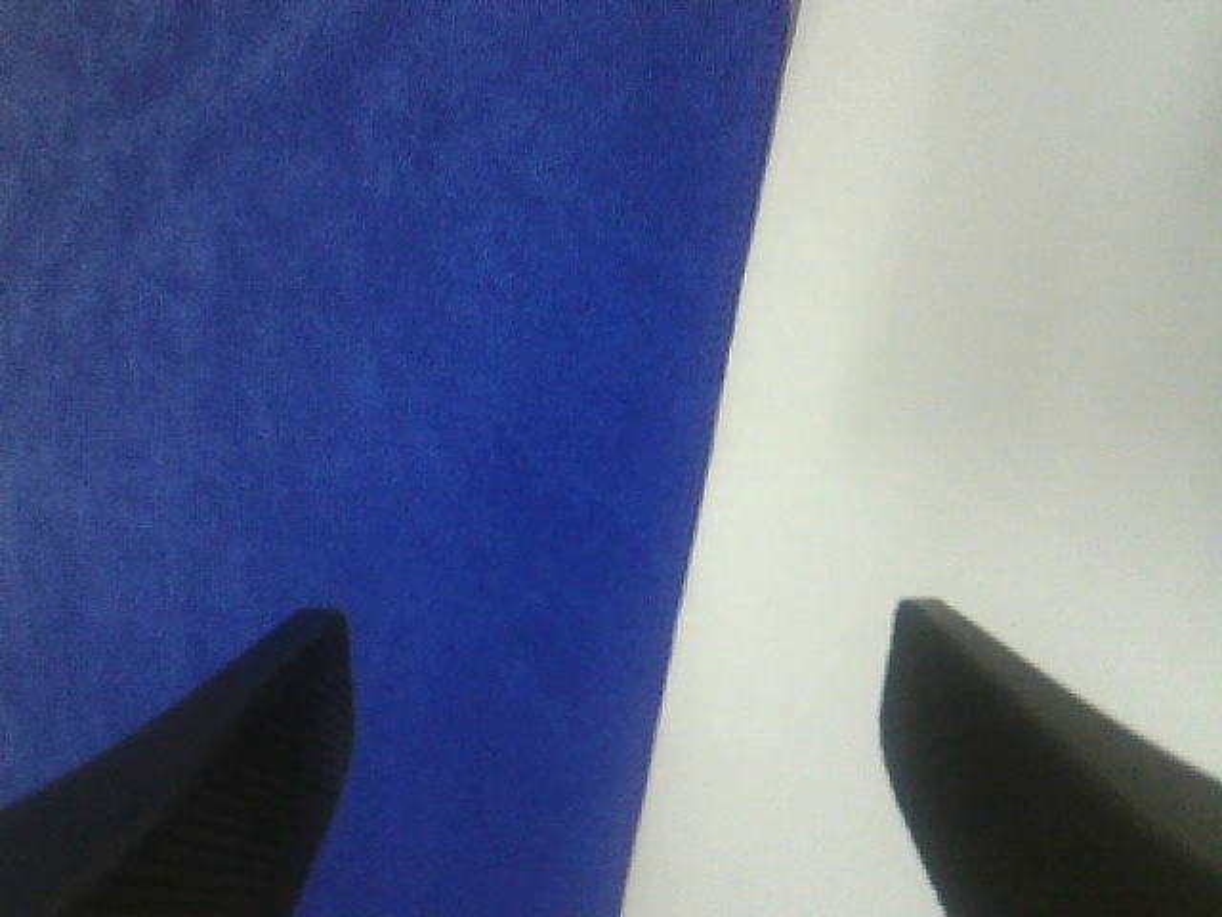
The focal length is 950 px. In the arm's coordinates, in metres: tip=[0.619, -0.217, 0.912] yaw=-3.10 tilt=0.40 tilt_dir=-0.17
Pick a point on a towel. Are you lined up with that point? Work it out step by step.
Towel: at (365, 365)
Going straight down, the gripper lands at: (822, 387)
Offset right in the image ≈ -0.147 m
Offset up in the image ≈ -0.007 m (as if seen from straight overhead; perspective puts the point's pixel above the landing spot)
Image right, in the arm's axes = (cos(yaw), sin(yaw)) = (cos(-3.10), sin(-3.10)) = (-0.999, -0.042)
Image up, in the arm's axes = (-sin(yaw), cos(yaw)) = (0.042, -0.999)
Move = offset right * image right + offset up * image up = -0.147 * (-0.999, -0.042) + (-0.007) * (0.042, -0.999) = (0.147, 0.013) m
Goal = tip + move = (0.619, -0.217) + (0.147, 0.013) = (0.766, -0.204) m
Length of the move = sqrt(0.147^2 + 0.013^2) = 0.148 m
Lined up (within 0.02 m)? 0.148 >= 0.02, so no
